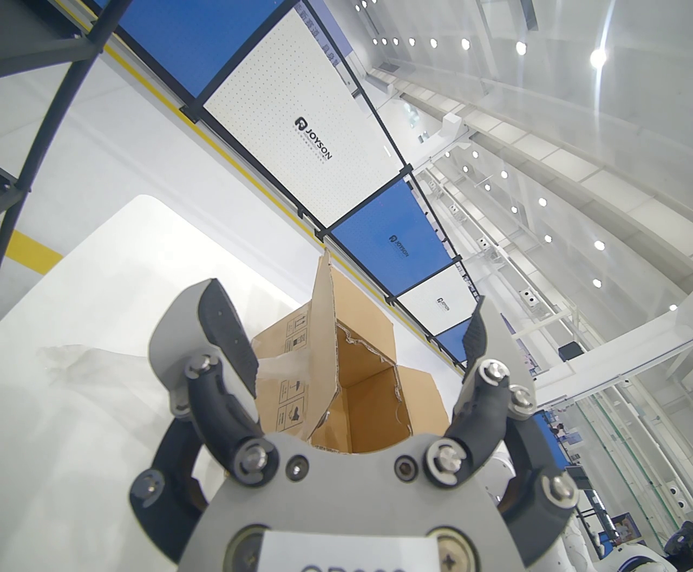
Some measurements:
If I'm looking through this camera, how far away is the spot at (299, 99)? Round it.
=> 2.0 m
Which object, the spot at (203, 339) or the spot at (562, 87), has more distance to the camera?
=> The spot at (562, 87)
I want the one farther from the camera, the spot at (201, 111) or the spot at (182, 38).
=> The spot at (201, 111)
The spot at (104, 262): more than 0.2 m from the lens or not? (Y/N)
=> Y
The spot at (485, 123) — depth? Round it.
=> 6.5 m
